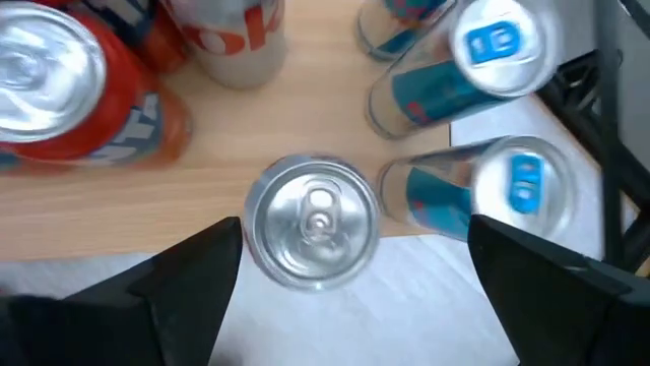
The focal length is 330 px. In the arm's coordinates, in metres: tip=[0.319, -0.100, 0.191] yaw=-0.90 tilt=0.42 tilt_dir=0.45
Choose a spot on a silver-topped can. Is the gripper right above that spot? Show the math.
Silver-topped can: pixel (316, 220)
Going straight down, the gripper lands at: (317, 214)
Gap right in the picture ≈ -0.012 m
Gap up in the picture ≈ 0.004 m
Picture right, in the arm's axes = (cos(yaw), sin(yaw)) = (cos(-0.90), sin(-0.90)) = (0.622, -0.783)
Picture up, in the arm's axes = (-sin(yaw), cos(yaw)) = (0.783, 0.622)
Move = gap right * picture right + gap up * picture up = -0.012 * (0.622, -0.783) + 0.004 * (0.783, 0.622) = (-0.004, 0.012) m
Target = tip + move = (0.319, -0.100) + (-0.004, 0.012) = (0.315, -0.088) m
Length of the move = sqrt((-0.004)^2 + 0.012^2) = 0.013 m
Lined up (within 0.02 m)? 0.013 < 0.02, so yes
